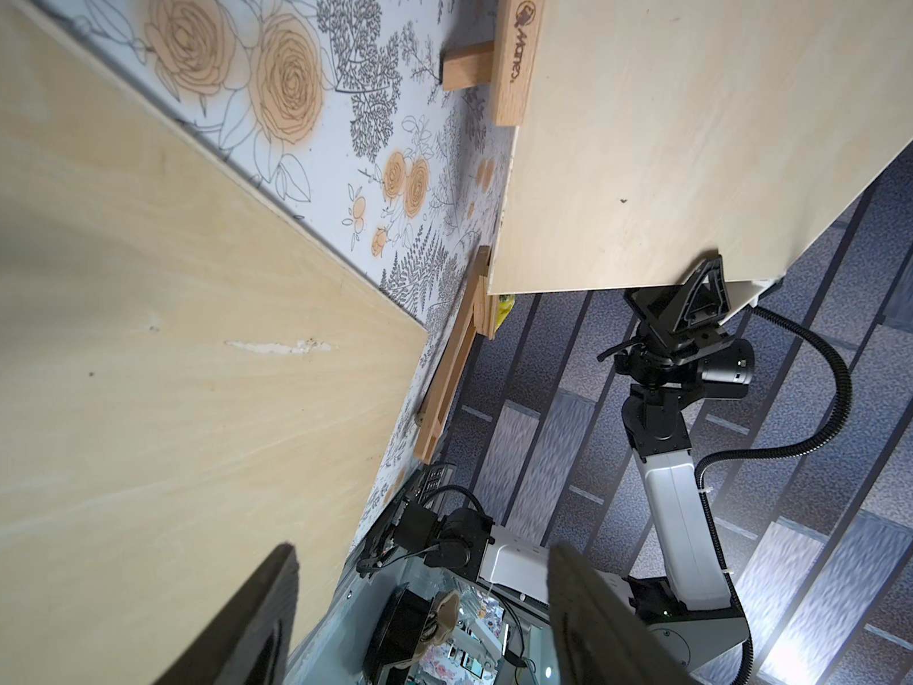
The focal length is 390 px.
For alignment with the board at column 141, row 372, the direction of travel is left.
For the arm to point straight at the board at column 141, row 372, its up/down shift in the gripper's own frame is 1.1 inches up.
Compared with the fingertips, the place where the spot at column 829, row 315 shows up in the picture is higher.
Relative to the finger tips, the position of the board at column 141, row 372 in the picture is higher.
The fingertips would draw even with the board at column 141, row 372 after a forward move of 1.5 inches.
